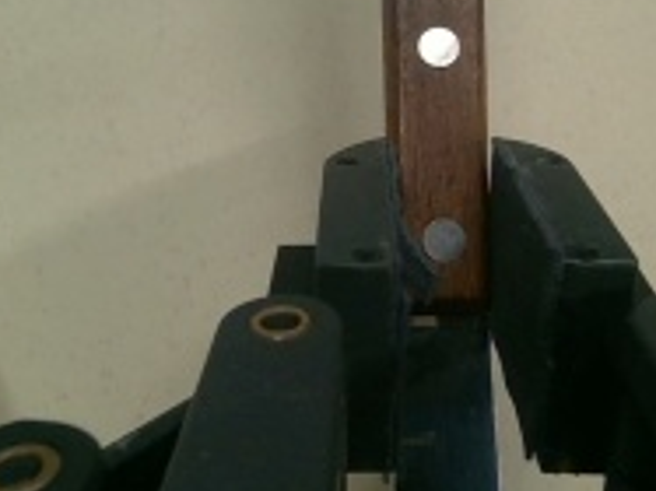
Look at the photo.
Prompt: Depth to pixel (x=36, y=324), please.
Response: It's 12 cm away.

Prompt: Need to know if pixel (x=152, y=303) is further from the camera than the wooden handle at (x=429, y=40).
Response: Yes.

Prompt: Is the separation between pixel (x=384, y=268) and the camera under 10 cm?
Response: Yes.

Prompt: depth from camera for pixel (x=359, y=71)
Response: It's roughly 14 cm from the lens.

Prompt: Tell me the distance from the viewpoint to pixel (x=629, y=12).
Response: About 16 cm.

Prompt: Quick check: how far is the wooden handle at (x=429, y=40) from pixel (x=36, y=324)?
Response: Around 7 cm, point to point.

